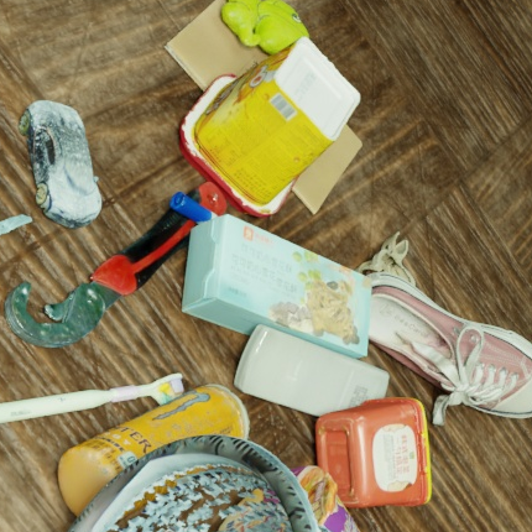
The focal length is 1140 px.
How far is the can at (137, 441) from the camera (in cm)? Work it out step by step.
Edge pixels: (59, 488), (243, 404)
Physical span ~ 14.3 cm
Span in pixels = sqrt((243 - 59)**2 + (488 - 404)**2) = 202 px
Distance = focal length * physical span / span in pixels = 1140 * 14.3 / 202 = 80.7 cm
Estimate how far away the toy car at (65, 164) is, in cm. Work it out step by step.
Edge pixels: (45, 100), (76, 228)
Physical span ~ 10.1 cm
Span in pixels = sqrt((76 - 45)**2 + (228 - 100)**2) = 132 px
Distance = focal length * physical span / span in pixels = 1140 * 10.1 / 132 = 87.2 cm
